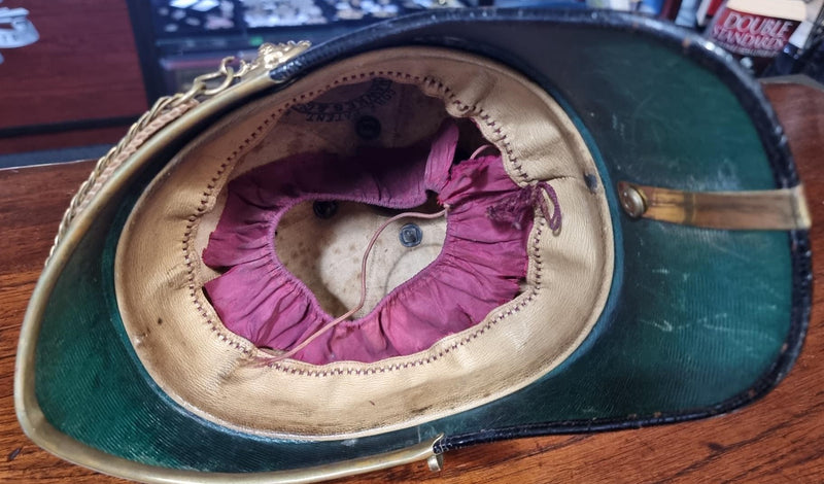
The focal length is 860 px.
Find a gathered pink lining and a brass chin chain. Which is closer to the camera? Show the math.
Gathered pink lining: pixel (413, 303), depth ≈ 44.3 cm
Brass chin chain: pixel (168, 115), depth ≈ 31.5 cm
Depths: 31.5 < 44.3
Answer: brass chin chain
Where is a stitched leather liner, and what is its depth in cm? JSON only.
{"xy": [387, 382], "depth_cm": 40.2}
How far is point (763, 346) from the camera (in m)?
0.30
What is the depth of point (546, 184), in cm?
38.1
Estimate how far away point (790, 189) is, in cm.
27.0
